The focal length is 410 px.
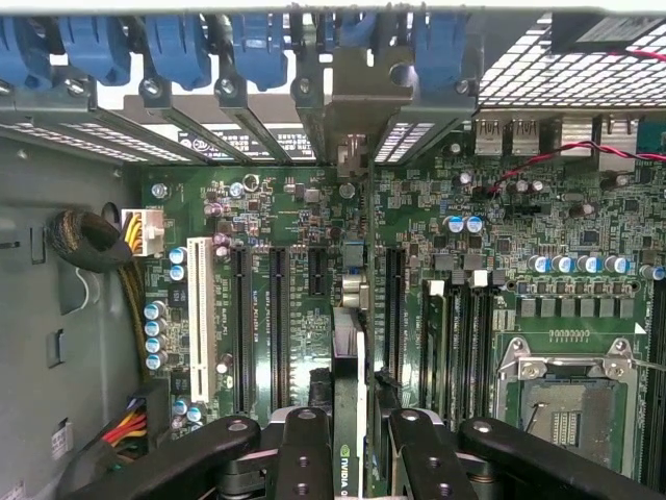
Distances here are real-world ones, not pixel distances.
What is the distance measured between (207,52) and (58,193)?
0.350 ft

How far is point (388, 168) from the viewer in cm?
21.6

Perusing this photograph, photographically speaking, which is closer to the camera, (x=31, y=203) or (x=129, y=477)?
(x=129, y=477)

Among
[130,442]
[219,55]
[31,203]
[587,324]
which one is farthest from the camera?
[587,324]

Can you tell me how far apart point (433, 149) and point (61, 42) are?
164 mm

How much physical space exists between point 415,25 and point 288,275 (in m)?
0.15

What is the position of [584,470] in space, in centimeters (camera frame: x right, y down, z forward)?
(5.1, 4.4, 8.2)

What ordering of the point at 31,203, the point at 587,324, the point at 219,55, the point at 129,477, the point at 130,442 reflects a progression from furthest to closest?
the point at 587,324 → the point at 130,442 → the point at 31,203 → the point at 219,55 → the point at 129,477

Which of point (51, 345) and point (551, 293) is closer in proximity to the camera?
point (51, 345)

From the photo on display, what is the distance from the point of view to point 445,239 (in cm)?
21.7

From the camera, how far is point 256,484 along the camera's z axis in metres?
0.09

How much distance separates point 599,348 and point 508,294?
0.06m

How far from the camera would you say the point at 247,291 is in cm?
22.0

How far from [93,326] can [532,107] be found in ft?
0.72

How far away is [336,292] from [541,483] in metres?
0.14

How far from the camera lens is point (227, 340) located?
0.22m

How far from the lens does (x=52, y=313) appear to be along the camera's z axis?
0.16m

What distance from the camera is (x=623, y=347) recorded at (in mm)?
220

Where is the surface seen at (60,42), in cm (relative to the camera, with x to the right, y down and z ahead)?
(-6.9, -5.4, 10.2)

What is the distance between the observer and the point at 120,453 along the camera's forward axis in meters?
0.19

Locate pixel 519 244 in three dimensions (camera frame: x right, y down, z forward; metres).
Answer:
(0.100, -0.006, 0.217)

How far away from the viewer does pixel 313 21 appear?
0.308ft

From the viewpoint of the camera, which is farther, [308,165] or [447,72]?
[308,165]
